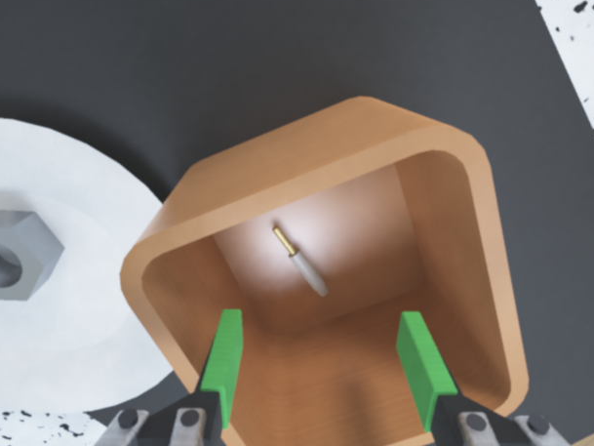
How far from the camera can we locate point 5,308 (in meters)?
0.206

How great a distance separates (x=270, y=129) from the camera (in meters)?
0.183

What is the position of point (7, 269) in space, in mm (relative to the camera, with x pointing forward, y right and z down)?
(191, -146, 24)

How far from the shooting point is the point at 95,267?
0.657 feet

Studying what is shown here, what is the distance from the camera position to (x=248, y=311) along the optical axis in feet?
0.685

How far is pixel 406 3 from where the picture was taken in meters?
0.166

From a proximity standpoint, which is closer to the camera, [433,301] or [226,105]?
[226,105]

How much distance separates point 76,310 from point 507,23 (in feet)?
0.848

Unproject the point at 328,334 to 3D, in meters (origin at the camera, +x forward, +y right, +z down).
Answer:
(0.215, 0.017, 0.063)

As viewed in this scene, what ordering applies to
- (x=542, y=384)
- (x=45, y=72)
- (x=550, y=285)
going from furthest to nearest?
(x=542, y=384)
(x=550, y=285)
(x=45, y=72)

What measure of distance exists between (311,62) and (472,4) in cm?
7.4

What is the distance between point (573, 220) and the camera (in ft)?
0.701

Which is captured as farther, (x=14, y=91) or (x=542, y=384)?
(x=542, y=384)

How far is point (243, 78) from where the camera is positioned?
17.3 centimetres

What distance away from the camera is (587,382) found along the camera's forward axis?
26.5 centimetres

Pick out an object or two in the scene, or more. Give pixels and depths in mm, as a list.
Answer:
- plate [82,297]: 207 mm
- nut [27,247]: 172 mm
- plug [301,263]: 201 mm
- bin [368,268]: 213 mm

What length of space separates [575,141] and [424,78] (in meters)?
0.088

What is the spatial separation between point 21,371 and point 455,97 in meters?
0.276
